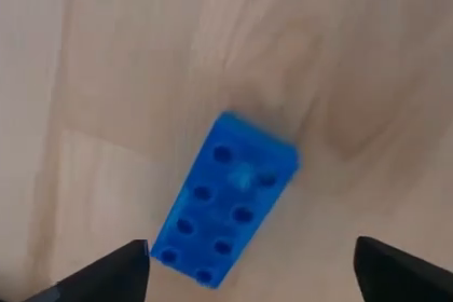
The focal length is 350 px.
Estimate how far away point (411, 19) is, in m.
0.111
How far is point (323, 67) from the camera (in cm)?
12.1
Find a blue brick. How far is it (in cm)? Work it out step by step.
Pixel: (228, 203)
Edge pixels: (184, 181), (261, 222)
Size in pixels = √((261 - 184)² + (222 - 181)²) = 87 px
Physical size ≈ 3.2 cm
Distance from the camera = focal length × physical size / size in pixels = 350 × 3.2 / 87 = 12.9 cm
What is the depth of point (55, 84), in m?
0.140
